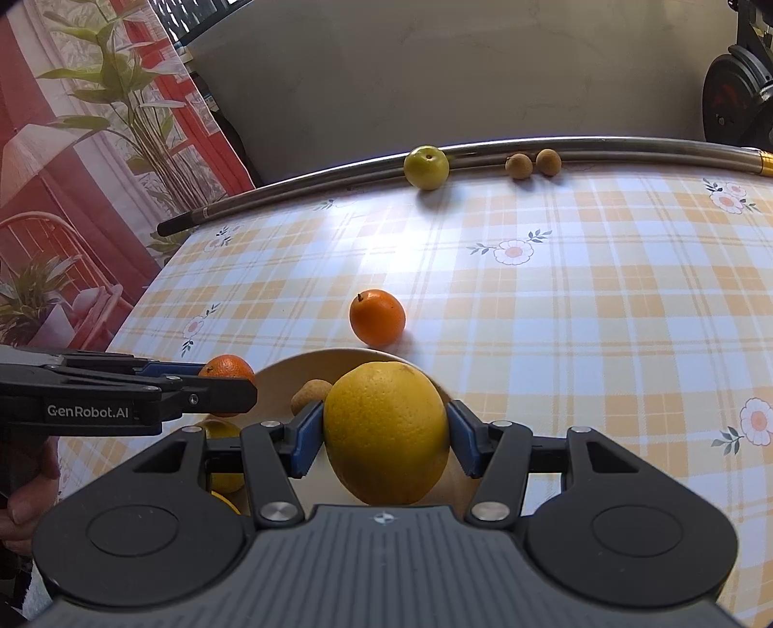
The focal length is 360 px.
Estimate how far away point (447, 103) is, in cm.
117.0
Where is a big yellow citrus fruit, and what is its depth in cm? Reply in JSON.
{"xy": [386, 433], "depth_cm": 10.9}
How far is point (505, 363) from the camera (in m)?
0.205
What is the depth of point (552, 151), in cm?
30.2
